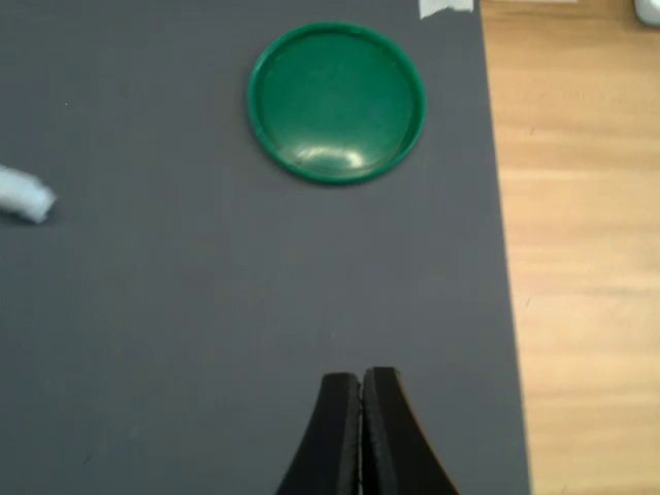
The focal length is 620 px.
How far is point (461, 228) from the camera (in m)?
0.30
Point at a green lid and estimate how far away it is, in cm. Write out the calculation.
Position in the image: (336, 100)
Opposite edges: (248, 103), (425, 103)
Apparent size = 425 - 248 = 177 px
Real size ≈ 8.9 cm
Distance = focal length × real size / apparent size = 620 × 8.9 / 177 = 31.2 cm
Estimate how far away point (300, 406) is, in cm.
27.0
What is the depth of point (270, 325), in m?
0.28
